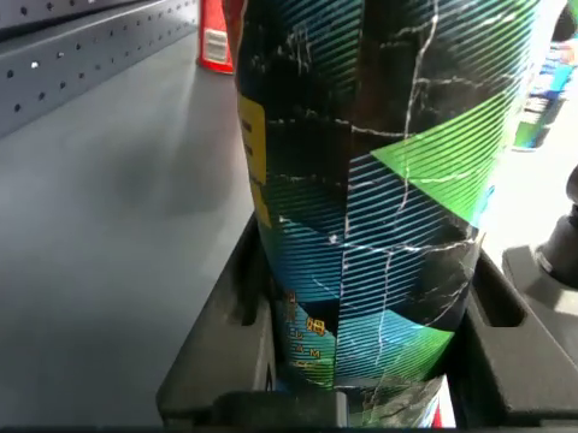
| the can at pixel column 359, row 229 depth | 2.5 inches |
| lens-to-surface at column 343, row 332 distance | 3.0 inches |
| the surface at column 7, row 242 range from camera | 8.9 inches |
